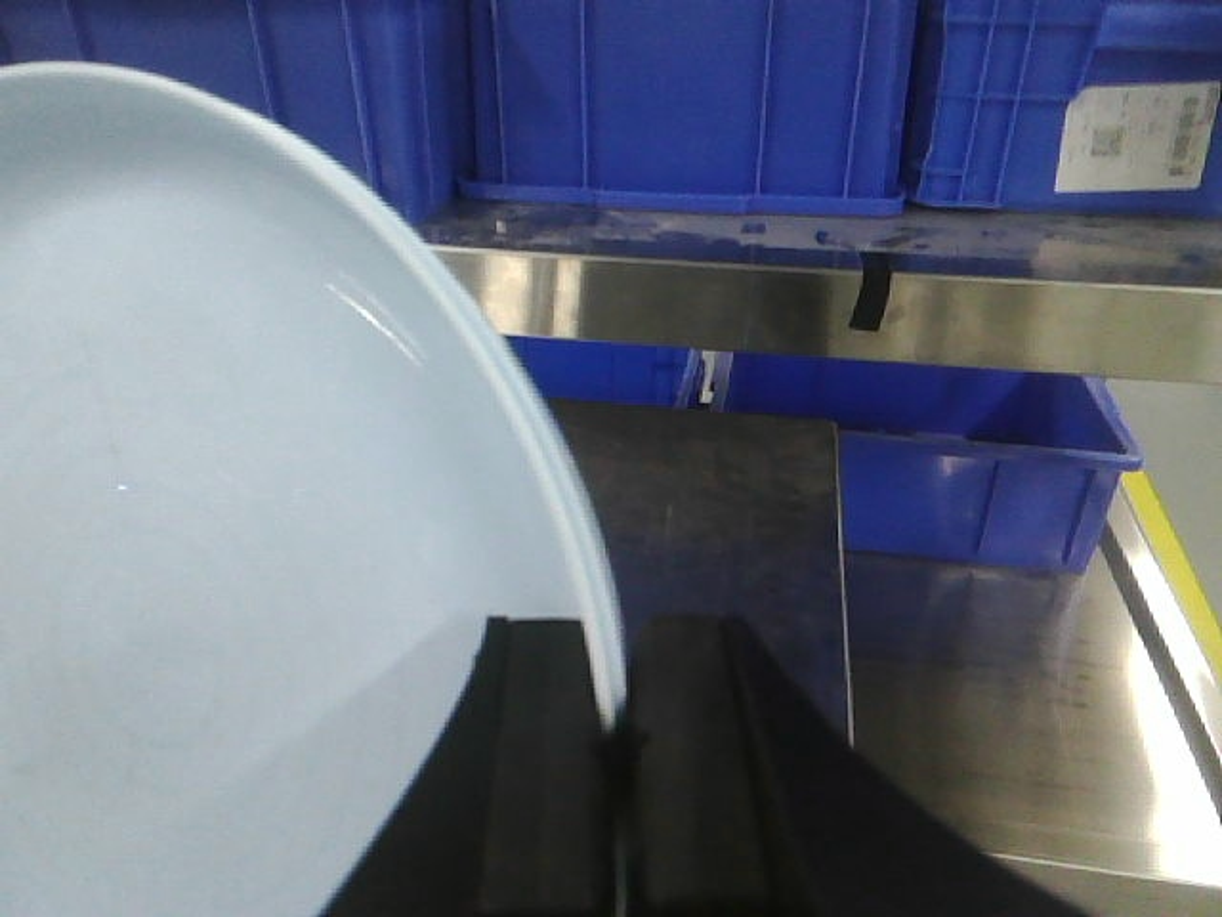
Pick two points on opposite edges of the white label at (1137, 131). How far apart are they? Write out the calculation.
Actual size ≈ 7.6 cm
Opposite edges: (1136, 84), (1139, 191)
Apparent size = √((1139 - 1136)² + (191 - 84)²) = 107 px
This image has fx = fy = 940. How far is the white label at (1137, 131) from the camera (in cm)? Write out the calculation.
Depth = focal length × actual size / apparent size = 940 × 7.6 / 107 = 66.8 cm
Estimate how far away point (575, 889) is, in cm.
7.2
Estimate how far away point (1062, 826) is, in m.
0.83
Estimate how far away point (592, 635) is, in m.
0.10
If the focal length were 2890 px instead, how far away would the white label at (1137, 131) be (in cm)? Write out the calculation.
Depth = focal length × actual size / apparent size = 2890 × 7.6 / 107 = 205.3 cm
